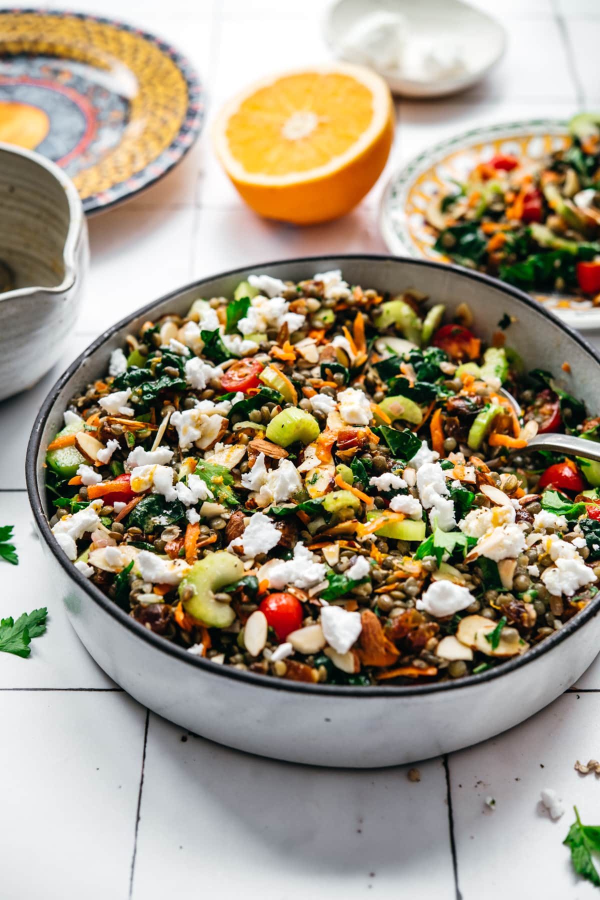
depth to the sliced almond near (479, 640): 39.3 cm
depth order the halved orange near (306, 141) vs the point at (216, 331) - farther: the halved orange near (306, 141)
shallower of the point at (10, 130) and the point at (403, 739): the point at (403, 739)
